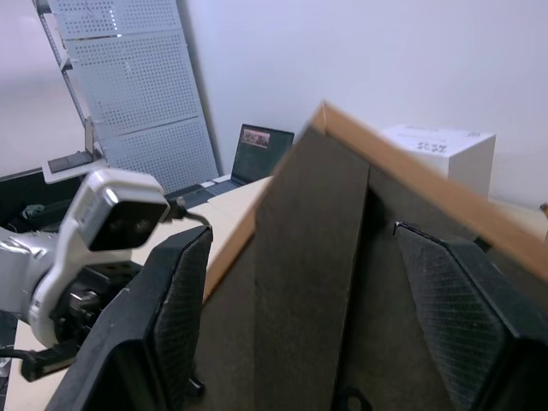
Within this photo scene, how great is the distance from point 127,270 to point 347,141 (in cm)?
17.0

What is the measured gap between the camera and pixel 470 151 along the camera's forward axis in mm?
461

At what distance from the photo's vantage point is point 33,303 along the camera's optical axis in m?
0.211

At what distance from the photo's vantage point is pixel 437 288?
0.264 ft

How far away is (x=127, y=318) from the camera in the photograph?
0.205ft

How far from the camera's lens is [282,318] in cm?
14.0

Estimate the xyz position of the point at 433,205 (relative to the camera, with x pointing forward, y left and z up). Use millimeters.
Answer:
(127, -62, 0)

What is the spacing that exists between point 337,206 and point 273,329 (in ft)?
0.192

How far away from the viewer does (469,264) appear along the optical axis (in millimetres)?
74

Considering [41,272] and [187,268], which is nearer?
[187,268]

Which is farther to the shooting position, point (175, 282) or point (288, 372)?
point (288, 372)

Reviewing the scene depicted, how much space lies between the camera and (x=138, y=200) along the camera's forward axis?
0.186m

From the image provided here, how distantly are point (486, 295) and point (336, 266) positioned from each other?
0.068 meters

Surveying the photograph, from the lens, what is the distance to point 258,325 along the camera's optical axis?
148 millimetres

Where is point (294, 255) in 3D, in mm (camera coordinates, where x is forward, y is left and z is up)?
(142, -11, -21)

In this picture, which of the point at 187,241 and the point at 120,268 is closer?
the point at 187,241

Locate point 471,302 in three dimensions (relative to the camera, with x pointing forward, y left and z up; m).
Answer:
(0.068, -0.041, -0.020)

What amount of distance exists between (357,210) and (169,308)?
0.087 meters

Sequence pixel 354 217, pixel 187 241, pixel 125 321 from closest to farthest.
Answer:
pixel 125 321
pixel 187 241
pixel 354 217

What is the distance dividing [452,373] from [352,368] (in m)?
0.061

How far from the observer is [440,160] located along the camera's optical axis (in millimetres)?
454

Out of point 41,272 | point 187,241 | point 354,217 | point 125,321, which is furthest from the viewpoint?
point 41,272
